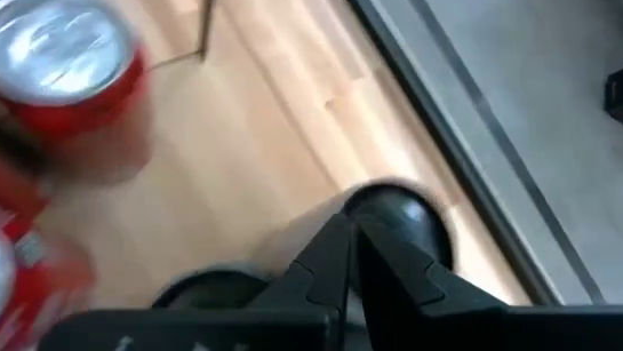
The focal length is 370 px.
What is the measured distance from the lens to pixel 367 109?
39.6 centimetres

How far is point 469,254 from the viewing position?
1.280 feet

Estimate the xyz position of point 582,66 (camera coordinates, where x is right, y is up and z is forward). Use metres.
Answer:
(1.514, 0.606, 2.006)

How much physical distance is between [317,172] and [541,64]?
6.687 feet

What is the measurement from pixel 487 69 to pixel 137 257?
1875 mm

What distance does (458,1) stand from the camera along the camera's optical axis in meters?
1.821

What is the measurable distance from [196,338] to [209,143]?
0.264 m

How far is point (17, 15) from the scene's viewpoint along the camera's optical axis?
14.8cm

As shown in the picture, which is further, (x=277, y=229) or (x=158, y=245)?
(x=277, y=229)

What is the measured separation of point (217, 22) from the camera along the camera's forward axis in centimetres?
36.4

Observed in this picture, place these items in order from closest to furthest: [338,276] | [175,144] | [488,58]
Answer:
[338,276]
[175,144]
[488,58]

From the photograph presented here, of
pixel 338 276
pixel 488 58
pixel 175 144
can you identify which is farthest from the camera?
pixel 488 58

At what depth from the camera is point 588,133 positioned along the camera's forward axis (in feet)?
6.139

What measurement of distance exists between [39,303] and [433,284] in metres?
0.146

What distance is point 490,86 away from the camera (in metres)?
1.732

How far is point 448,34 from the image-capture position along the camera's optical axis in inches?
68.19

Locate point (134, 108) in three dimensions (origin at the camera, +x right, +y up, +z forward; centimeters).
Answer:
(-8.3, 3.2, 17.5)

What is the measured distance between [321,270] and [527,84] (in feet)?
6.935

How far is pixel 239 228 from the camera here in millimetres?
282

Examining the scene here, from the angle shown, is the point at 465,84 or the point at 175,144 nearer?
the point at 175,144

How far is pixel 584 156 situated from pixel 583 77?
490 mm

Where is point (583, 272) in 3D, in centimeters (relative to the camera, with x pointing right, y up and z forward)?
(121.6, -43.4, 161.4)

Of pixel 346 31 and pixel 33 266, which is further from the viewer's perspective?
pixel 346 31
